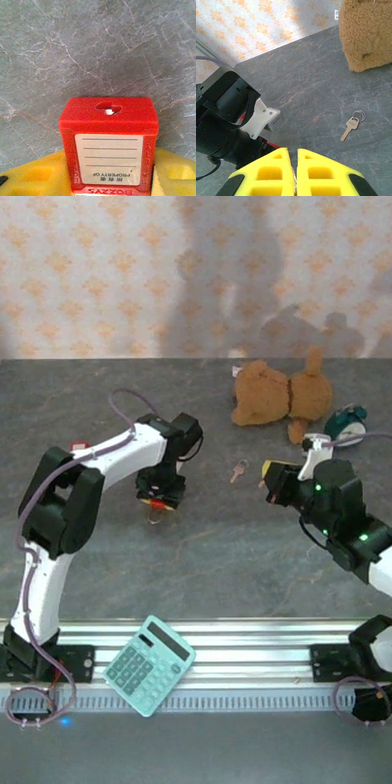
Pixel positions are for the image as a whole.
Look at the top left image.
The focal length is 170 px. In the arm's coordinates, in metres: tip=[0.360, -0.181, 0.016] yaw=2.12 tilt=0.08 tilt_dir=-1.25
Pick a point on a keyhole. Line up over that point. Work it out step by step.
Keyhole: at (109, 108)
Spot straight below the gripper: (112, 156)
Gap right in the image ≈ -0.001 m
Gap up in the image ≈ 0.033 m
Image right, in the arm's axes = (cos(yaw), sin(yaw)) = (cos(2.12), sin(2.12)) = (-0.522, 0.853)
Image up, in the arm's axes = (-sin(yaw), cos(yaw)) = (-0.853, -0.522)
Move = gap right × image right + gap up × image up = -0.001 × (-0.522, 0.853) + 0.033 × (-0.853, -0.522) = (-0.028, -0.018) m
New position = tip + move = (0.360, -0.181) + (-0.028, -0.018) = (0.332, -0.199) m
Distance to move = √((-0.028)² + (-0.018)²) = 0.033 m
Lined up before the move (within 0.02 m)? 0.033 ≥ 0.02, so no
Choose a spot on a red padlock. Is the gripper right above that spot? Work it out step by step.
Red padlock: at (109, 140)
Spot straight below the gripper: (112, 156)
Gap right in the image ≈ 0.001 m
Gap up in the image ≈ 0.026 m
Image right, in the arm's axes = (cos(yaw), sin(yaw)) = (cos(2.12), sin(2.12)) = (-0.522, 0.853)
Image up, in the arm's axes = (-sin(yaw), cos(yaw)) = (-0.853, -0.522)
Move = gap right × image right + gap up × image up = 0.001 × (-0.522, 0.853) + 0.026 × (-0.853, -0.522) = (-0.023, -0.013) m
New position = tip + move = (0.360, -0.181) + (-0.023, -0.013) = (0.337, -0.194) m
Distance to move = √((-0.023)² + (-0.013)²) = 0.026 m
Lined up (within 0.02 m)? 0.026 ≥ 0.02, so no
